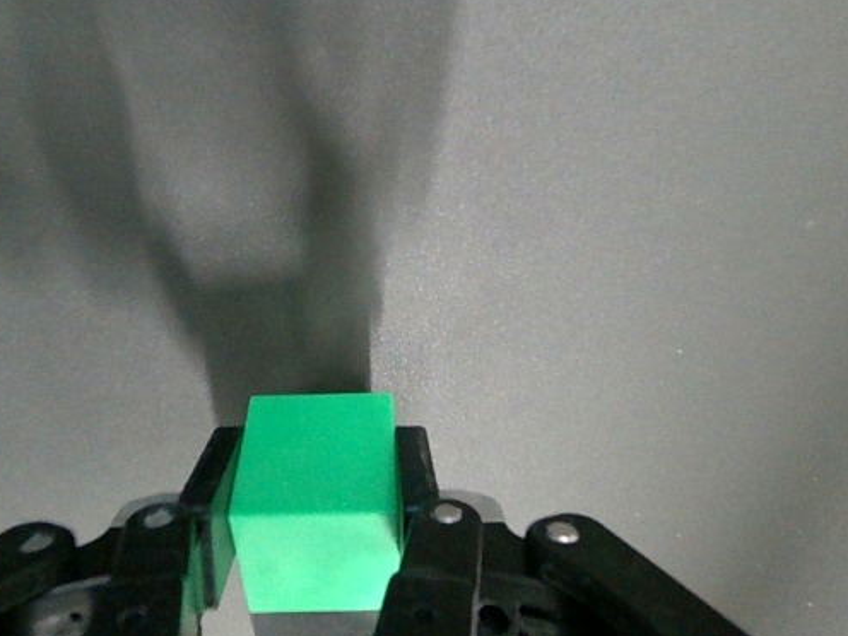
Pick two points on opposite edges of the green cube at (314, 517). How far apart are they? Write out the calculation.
Real span: about 4.7 cm
Opposite edges: (312, 396), (316, 611)
Apparent span = sqrt((316 - 312)^2 + (611 - 396)^2) = 215 px
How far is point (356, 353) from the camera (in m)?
0.176
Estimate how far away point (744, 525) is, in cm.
23.6
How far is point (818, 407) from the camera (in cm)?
20.7
